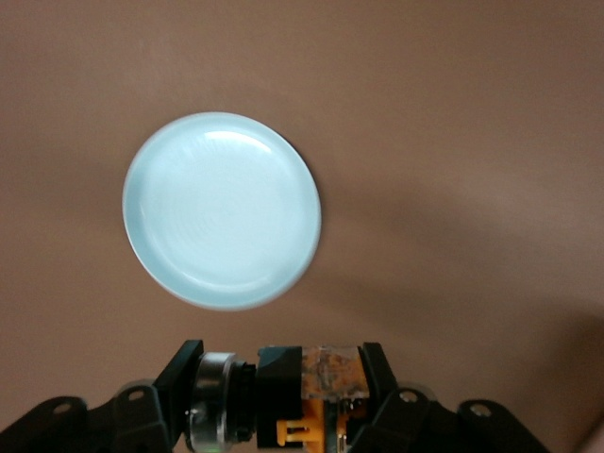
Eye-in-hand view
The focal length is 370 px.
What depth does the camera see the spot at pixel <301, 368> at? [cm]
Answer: Depth: 13.4 cm.
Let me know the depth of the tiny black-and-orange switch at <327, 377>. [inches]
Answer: The depth is 5.1 in.
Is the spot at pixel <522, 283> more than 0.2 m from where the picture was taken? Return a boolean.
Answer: true
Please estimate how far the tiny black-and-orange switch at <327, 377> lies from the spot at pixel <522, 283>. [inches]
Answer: ~12.5 in
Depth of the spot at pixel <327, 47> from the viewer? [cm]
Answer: The camera is 32.6 cm from the spot at pixel <327, 47>.
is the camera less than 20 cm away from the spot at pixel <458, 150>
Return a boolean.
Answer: false
